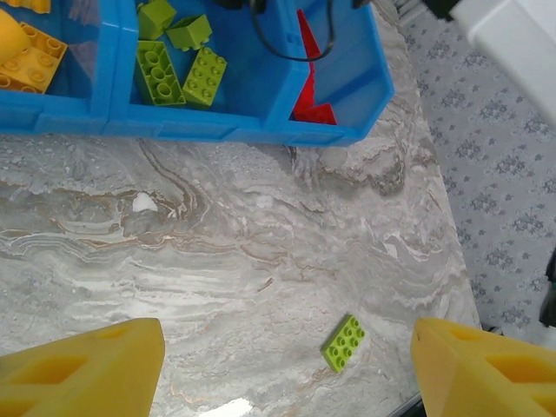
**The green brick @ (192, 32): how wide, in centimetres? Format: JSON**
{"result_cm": 4.2}

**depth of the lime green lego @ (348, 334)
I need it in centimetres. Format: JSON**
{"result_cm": 40.5}

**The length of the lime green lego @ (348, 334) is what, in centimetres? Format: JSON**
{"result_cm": 6.1}

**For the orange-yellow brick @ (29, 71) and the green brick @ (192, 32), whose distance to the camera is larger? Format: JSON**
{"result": "green brick"}

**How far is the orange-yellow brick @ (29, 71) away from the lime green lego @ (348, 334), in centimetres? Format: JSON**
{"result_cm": 39.8}

